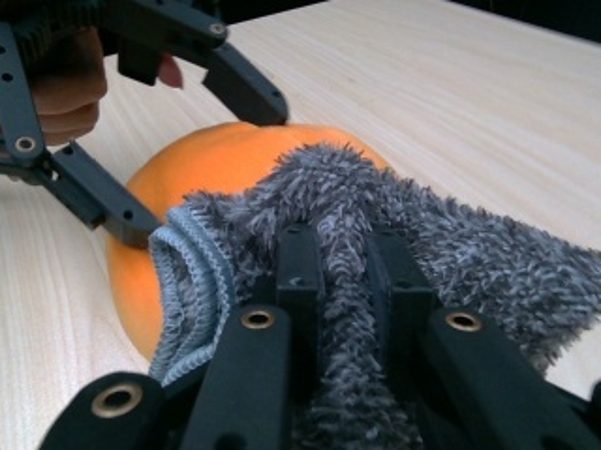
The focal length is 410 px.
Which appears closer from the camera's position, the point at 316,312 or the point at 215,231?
the point at 316,312

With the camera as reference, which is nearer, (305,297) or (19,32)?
(305,297)

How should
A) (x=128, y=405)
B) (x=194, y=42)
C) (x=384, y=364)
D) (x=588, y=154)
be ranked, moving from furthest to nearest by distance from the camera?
(x=588, y=154)
(x=194, y=42)
(x=384, y=364)
(x=128, y=405)

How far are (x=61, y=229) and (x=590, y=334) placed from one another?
0.299 meters

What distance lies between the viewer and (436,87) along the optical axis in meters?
0.378

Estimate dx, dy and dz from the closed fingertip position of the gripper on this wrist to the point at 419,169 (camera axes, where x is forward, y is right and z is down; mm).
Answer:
(175, 76, -45)

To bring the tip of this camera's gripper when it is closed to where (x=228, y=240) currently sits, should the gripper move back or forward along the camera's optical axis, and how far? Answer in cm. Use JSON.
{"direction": "back", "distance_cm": 1.9}

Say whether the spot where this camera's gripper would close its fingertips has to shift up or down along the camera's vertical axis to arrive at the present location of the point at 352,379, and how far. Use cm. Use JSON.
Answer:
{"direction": "down", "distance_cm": 2.2}

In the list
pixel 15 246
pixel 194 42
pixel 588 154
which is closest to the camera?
pixel 194 42

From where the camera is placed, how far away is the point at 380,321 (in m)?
0.077

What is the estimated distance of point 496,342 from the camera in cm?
6.2

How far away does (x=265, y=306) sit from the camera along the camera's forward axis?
70mm

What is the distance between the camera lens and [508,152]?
11.72 inches

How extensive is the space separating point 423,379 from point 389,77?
0.377m

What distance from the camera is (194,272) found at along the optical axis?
91 mm

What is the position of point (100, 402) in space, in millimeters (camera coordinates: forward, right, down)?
(54, -27, 24)

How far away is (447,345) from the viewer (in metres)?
0.062

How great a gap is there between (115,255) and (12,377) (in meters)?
0.096

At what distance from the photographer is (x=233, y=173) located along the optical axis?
132 millimetres

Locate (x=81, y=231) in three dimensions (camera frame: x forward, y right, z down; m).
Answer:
(0.255, -0.138, 0.004)

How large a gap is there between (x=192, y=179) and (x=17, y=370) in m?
0.135

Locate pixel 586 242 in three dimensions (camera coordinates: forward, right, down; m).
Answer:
(0.231, 0.162, 0.010)

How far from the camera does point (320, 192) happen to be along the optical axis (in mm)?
102

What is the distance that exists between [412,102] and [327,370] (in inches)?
12.95

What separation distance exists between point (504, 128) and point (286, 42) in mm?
276

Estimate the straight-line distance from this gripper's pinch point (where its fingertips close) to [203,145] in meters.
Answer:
0.072

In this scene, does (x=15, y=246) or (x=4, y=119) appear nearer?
(x=4, y=119)
